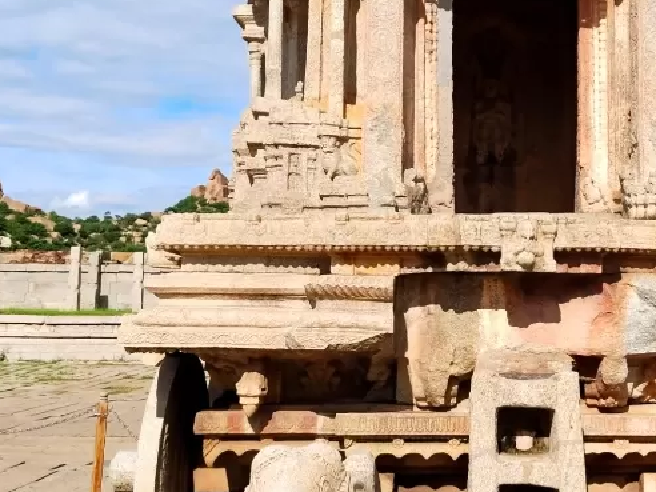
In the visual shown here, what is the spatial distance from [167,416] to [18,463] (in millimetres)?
7015

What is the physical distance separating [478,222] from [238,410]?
1590mm

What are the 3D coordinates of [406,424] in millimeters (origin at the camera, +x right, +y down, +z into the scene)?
(407, 905, 4899)

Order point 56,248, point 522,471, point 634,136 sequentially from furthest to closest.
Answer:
1. point 56,248
2. point 634,136
3. point 522,471

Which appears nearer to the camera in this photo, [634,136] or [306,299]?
[306,299]

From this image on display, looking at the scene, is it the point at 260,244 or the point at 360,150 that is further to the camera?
the point at 360,150

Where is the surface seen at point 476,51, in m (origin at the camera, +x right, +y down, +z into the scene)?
(1.82, -2.40, 11.35)

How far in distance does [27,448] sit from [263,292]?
8.61m

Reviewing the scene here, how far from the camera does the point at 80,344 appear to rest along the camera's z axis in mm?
23470

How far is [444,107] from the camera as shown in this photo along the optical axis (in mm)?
7185

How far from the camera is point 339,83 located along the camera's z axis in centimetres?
738

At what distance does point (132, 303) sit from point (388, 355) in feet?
84.0

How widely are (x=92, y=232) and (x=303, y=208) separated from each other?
4820 cm

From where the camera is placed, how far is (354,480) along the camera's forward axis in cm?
411

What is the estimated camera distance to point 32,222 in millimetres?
53506

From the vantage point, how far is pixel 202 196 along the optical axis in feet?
172

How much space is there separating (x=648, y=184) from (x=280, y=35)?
3.62 metres

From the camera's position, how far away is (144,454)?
506cm

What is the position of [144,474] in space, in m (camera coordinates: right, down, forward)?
(-0.89, 1.12, 5.03)

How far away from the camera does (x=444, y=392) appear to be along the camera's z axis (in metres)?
4.90

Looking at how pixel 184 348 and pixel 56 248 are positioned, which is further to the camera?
pixel 56 248

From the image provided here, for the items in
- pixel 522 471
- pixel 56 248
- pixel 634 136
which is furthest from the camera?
pixel 56 248

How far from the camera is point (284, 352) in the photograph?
459 centimetres
